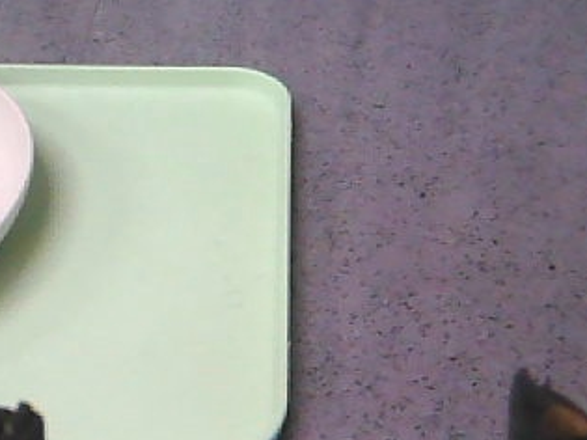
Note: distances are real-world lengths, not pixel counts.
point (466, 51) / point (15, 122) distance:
26 cm
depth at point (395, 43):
55 cm
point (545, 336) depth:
37 cm
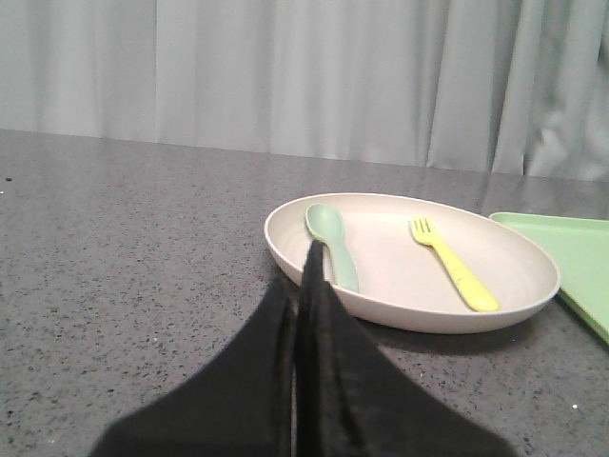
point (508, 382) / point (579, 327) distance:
10 cm
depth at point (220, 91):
72 cm
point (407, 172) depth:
71 cm
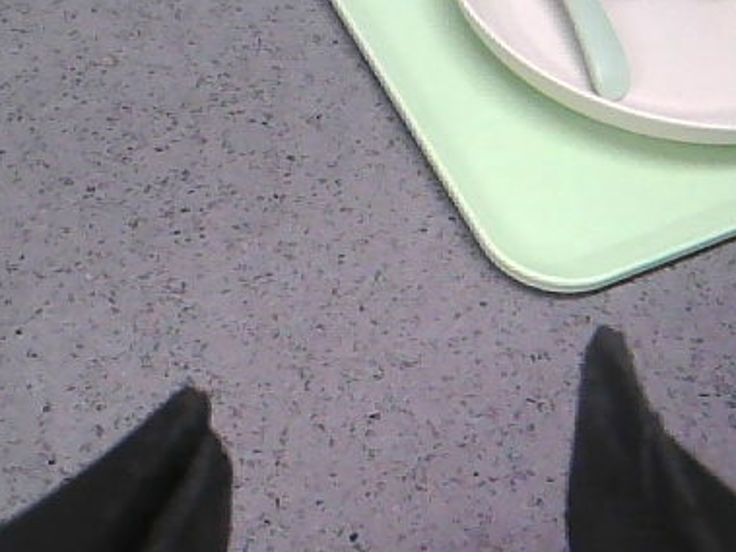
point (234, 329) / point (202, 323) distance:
1 cm
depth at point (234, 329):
34 cm
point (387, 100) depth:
41 cm
